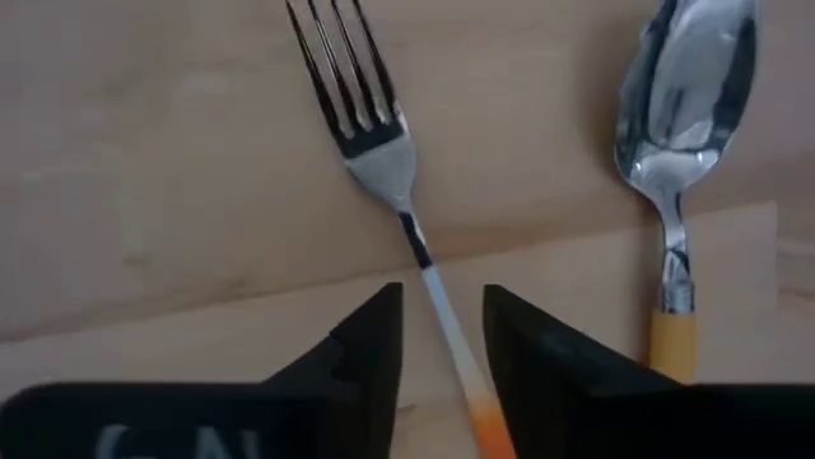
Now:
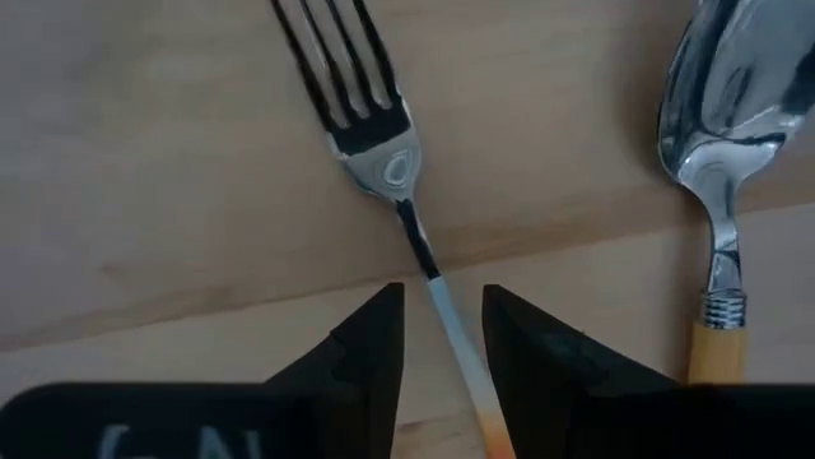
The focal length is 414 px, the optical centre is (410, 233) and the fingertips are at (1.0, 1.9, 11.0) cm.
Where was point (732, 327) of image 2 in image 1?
[683, 312]
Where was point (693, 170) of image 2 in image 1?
[644, 176]
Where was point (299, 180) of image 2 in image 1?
[308, 182]
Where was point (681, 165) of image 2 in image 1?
[634, 171]
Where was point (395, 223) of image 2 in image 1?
[394, 222]
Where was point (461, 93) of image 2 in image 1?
[451, 108]
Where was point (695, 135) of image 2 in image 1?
[643, 145]
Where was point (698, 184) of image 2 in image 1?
[649, 189]
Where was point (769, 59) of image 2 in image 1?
[698, 78]
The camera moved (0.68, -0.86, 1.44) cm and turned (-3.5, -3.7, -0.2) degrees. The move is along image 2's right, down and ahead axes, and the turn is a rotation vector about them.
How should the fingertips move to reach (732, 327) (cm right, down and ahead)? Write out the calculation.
Same point in image 1: (683, 312)
Lens distortion: small
Without the rotation = (683, 312) rotated by (3.5, 3.7, 0.2) degrees = (720, 290)
Disparity in y = 290 - 327 = -37 px
Pixels from centre = 290 - 233 = 57 px
Depth = (focal length * move down - pixels from centre * move ahead) / disparity = (414 * (-0.86) - 57 * 1.44) / (-37) = (-356.04 - 82.08) / (-37) = -438.12 / (-37) = 11.8 cm
Right of the camera = (x - centre x) * depth / focal length = (732 - 410) * 11.8 / 414 = 9.2 cm
Down from the camera = (y - centre y) * depth / focal length = (327 - 233) * 11.8 / 414 = 2.7 cm
Offset = (right, down, depth) - fingertips = (9.2, 2.7, 11.8) - (1.0, 1.9, 11.0) = (8.2, 0.8, 0.8) cm
Would closing now pinch that exact spot? no
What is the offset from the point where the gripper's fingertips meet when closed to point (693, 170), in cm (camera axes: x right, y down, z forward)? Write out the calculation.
Same point in image 1: (644, 176)
Lens distortion: small
Without the rotation = (644, 176) rotated by (3.5, 3.7, 0.2) degrees = (684, 148)
Disparity in y = 148 - 170 = -22 px
Pixels from centre = 148 - 233 = -85 px
Depth = (focal length * move down - pixels from centre * move ahead) / disparity = (414 * (-0.86) - (-85) * 1.44) / (-22) = (-356.04 - (-122.4)) / (-22) = -233.64 / (-22) = 10.6 cm
Right of the camera = (x - centre x) * depth / focal length = (693 - 410) * 10.6 / 414 = 7.2 cm
Down from the camera = (y - centre y) * depth / focal length = (170 - 233) * 10.6 / 414 = -1.6 cm
Offset = (right, down, depth) - fingertips = (7.2, -1.6, 10.6) - (1.0, 1.9, 11.0) = (6.2, -3.5, -0.4) cm
Would closing now pinch that exact spot? no
